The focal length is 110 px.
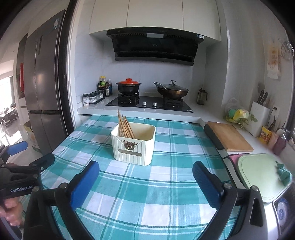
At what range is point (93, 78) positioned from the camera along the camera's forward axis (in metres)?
1.05

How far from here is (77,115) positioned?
2.854ft

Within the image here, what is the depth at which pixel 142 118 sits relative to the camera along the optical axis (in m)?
0.85

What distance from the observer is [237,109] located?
0.69 m

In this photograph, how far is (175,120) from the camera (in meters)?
0.83

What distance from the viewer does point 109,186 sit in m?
0.34

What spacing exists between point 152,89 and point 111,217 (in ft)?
4.23

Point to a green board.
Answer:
(262, 177)

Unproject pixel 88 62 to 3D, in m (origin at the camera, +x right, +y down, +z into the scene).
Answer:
(-0.562, -0.640, 0.873)

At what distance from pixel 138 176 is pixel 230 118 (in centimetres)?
83.8

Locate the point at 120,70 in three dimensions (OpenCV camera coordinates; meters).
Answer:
(-0.304, -0.683, 1.224)

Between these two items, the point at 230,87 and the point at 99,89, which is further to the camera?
the point at 99,89

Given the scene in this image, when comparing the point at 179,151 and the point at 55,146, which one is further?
the point at 55,146

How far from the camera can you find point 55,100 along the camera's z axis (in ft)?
2.55

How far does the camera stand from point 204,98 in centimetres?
112.2

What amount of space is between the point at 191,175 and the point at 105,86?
1.24 metres

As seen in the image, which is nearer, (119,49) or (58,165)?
(58,165)

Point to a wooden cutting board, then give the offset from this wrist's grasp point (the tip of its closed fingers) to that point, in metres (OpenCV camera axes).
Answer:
(229, 135), offset (0.485, 0.011, 0.393)

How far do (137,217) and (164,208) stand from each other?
3.40 inches
